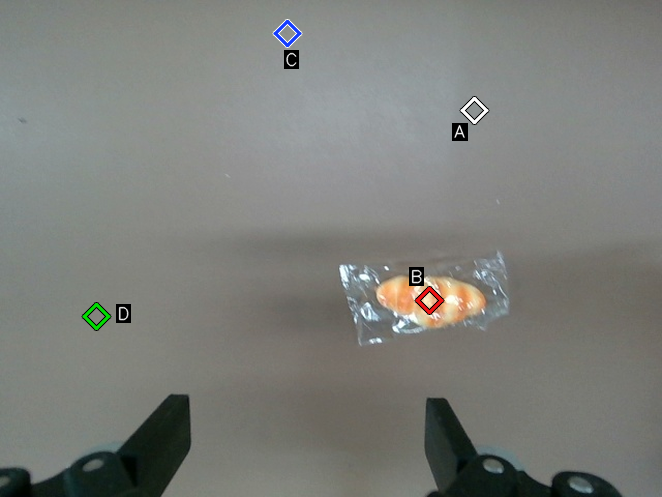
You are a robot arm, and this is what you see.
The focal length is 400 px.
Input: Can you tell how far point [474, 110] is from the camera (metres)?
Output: 0.469 m
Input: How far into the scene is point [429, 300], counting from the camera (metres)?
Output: 0.482 m
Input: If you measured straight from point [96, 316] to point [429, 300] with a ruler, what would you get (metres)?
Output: 0.447 m
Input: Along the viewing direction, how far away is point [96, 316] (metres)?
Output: 0.546 m
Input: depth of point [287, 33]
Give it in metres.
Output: 0.460 m
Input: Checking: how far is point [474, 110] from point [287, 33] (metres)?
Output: 0.235 m
